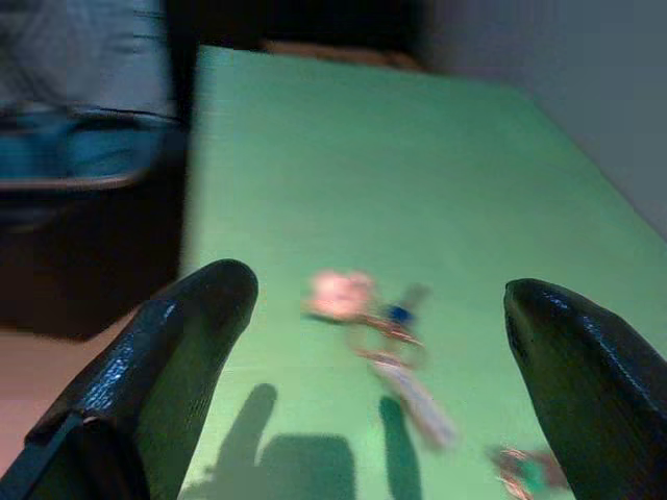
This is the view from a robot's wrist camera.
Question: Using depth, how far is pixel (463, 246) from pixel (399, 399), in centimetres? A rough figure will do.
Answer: 14cm or so.

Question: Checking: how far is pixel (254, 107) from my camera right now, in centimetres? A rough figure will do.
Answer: I'd say 40cm.

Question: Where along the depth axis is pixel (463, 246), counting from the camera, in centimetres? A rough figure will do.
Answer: Pixel (463, 246) sits about 33cm away.

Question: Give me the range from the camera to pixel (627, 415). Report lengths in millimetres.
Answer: I'd estimate 62mm.

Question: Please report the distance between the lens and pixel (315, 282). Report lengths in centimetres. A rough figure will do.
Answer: The camera is 27cm from pixel (315, 282).

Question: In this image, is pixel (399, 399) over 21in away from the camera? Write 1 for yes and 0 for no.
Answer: 0

